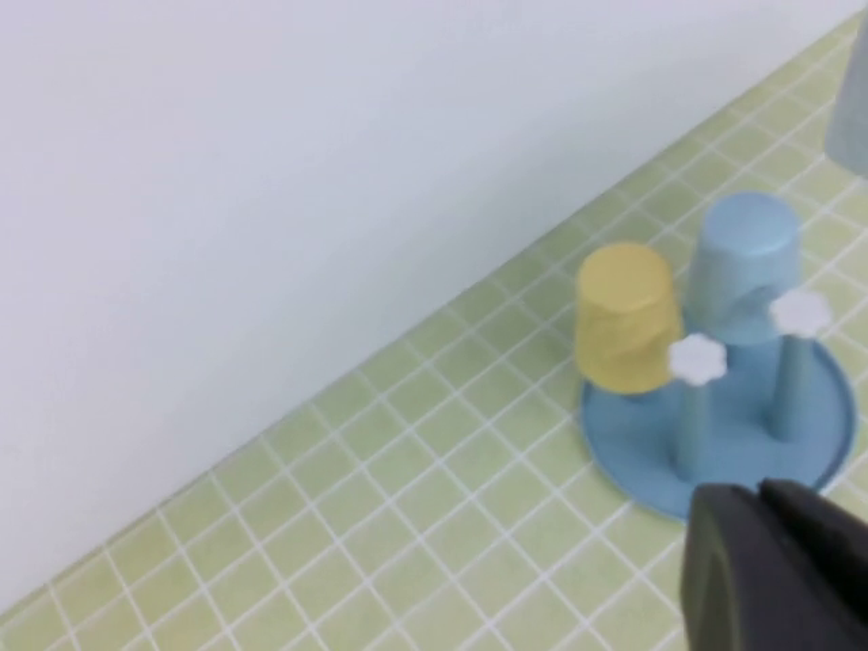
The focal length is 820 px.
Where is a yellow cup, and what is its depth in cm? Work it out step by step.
Position in the image: (628, 324)
Edge pixels: (628, 394), (631, 243)
Apparent size = √((631 - 628)² + (394 - 243)²) = 151 px
Real size ≈ 9.8 cm
Depth = focal length · real size / apparent size = 820 · 9.8 / 151 = 53.2 cm
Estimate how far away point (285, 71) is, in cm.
44.6
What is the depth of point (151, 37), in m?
0.392
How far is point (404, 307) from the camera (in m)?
0.641
